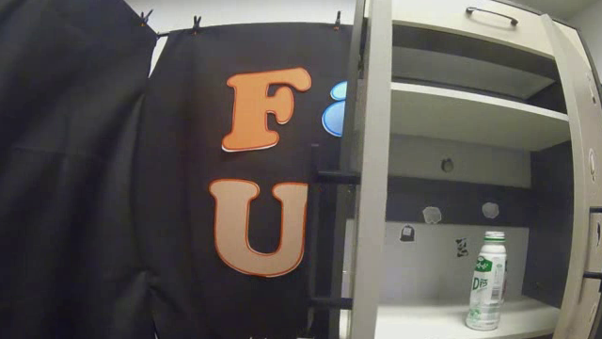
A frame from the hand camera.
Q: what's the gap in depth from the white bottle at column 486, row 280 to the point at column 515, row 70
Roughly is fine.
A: Roughly 5 inches.
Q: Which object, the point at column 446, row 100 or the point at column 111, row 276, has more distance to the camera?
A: the point at column 111, row 276
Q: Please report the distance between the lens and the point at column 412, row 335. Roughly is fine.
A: 15 inches or so.
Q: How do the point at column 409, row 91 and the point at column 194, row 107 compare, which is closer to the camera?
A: The nearer one is the point at column 409, row 91.
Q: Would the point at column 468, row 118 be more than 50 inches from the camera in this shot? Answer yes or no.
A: No
